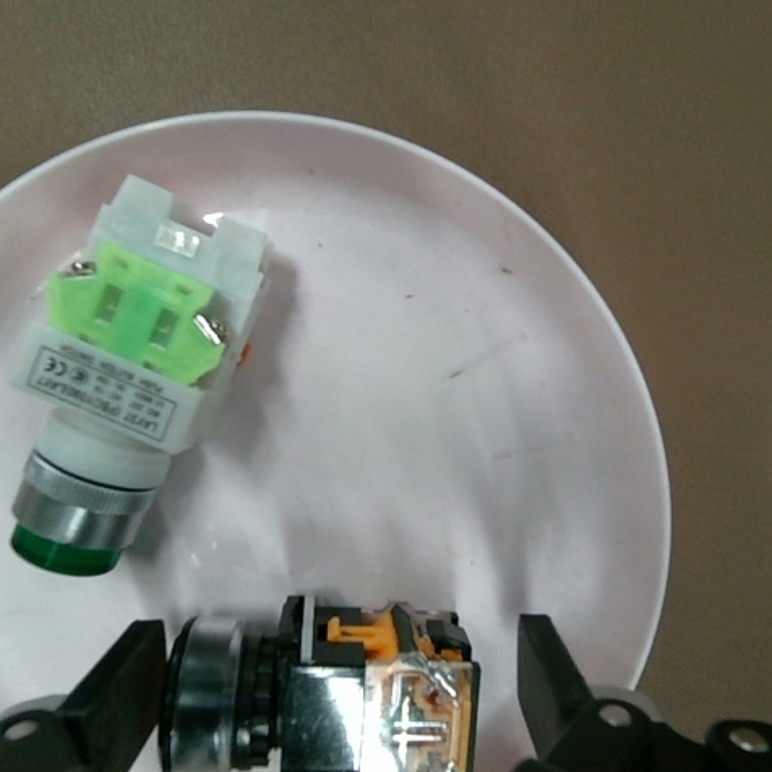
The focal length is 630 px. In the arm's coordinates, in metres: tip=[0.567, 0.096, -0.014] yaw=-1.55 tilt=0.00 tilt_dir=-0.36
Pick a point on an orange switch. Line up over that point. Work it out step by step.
Orange switch: at (333, 699)
Going straight down, the gripper lands at: (345, 633)
Error right in the image ≈ 0.000 m
Error up in the image ≈ 0.001 m
Image right, in the arm's axes = (cos(yaw), sin(yaw)) = (cos(-1.55), sin(-1.55)) = (0.021, -1.000)
Image up, in the arm's axes = (-sin(yaw), cos(yaw)) = (1.000, 0.021)
Move = error right × image right + error up × image up = 0.000 × (0.021, -1.000) + 0.001 × (1.000, 0.021) = (0.001, 0.000) m
Goal = tip + move = (0.567, 0.096) + (0.001, 0.000) = (0.568, 0.096) m
Distance to move = √(0.001² + 0.000²) = 0.001 m
Lined up to begin with (within 0.02 m)? 0.001 < 0.02, so yes
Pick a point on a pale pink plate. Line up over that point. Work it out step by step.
Pale pink plate: at (477, 373)
Going straight down, the gripper lands at: (345, 633)
Error right in the image ≈ 0.034 m
Error up in the image ≈ 0.068 m
Image right, in the arm's axes = (cos(yaw), sin(yaw)) = (cos(-1.55), sin(-1.55)) = (0.021, -1.000)
Image up, in the arm's axes = (-sin(yaw), cos(yaw)) = (1.000, 0.021)
Move = error right × image right + error up × image up = 0.034 × (0.021, -1.000) + 0.068 × (1.000, 0.021) = (0.069, -0.033) m
Goal = tip + move = (0.567, 0.096) + (0.069, -0.033) = (0.636, 0.063) m
Distance to move = √(0.069² + (-0.033)²) = 0.076 m
Lined up to begin with (within 0.02 m)? 0.076 ≥ 0.02, so no
